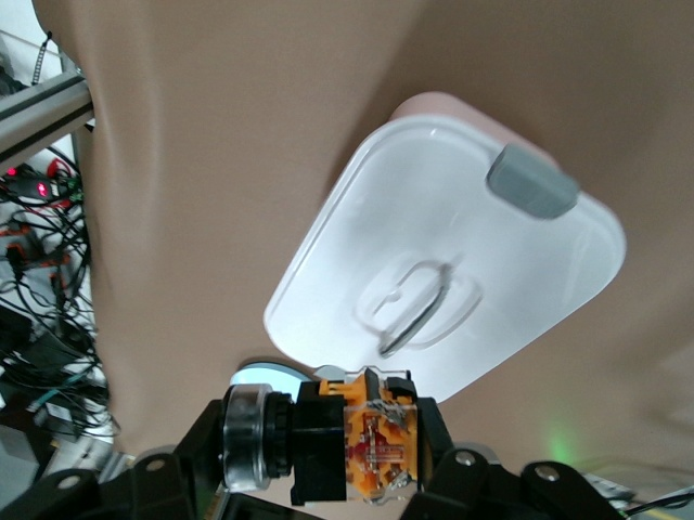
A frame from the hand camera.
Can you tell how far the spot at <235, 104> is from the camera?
46.1 cm
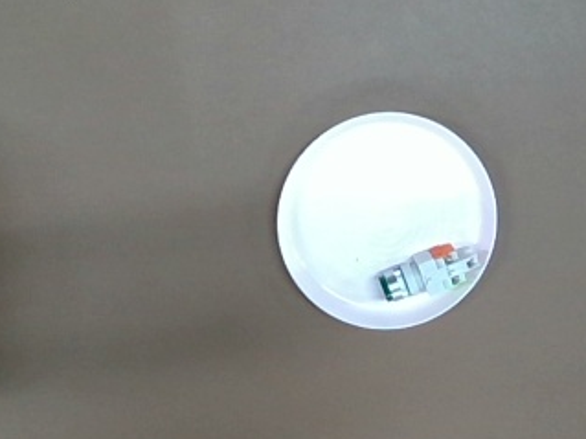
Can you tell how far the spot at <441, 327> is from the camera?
62.5 cm
